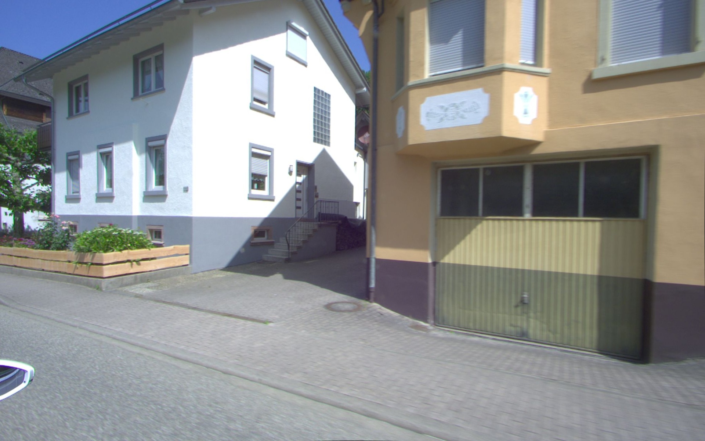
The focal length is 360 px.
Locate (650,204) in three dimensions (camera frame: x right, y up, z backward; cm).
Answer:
(419, 30, -507)

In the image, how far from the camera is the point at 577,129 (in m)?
5.31

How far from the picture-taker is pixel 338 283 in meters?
9.07

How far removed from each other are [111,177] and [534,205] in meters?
14.0

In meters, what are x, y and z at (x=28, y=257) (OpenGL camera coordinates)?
(-9.80, -0.88, -10.88)

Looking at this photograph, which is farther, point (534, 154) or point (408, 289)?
point (408, 289)

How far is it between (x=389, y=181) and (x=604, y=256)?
3.65m

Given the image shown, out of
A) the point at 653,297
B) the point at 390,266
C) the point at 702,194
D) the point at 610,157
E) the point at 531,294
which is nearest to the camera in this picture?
the point at 702,194

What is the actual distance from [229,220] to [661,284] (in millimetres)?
10535

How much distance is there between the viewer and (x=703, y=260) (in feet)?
15.2

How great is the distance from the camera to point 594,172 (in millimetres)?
5429

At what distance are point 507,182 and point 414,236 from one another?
1.81 m

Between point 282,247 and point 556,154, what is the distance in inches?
378

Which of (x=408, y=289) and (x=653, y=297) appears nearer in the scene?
(x=653, y=297)

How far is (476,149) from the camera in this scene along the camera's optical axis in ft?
19.4

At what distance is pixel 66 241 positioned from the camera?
39.9 ft

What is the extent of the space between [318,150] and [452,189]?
32.2 ft

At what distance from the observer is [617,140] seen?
505 cm

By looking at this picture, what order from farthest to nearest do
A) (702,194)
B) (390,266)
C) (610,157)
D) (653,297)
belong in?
1. (390,266)
2. (610,157)
3. (653,297)
4. (702,194)

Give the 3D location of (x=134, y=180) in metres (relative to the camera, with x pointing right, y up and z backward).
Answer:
(-7.24, 1.48, -11.96)

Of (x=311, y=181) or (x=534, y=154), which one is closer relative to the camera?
(x=534, y=154)

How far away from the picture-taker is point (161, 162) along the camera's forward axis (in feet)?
38.4

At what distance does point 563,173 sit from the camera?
5.65m
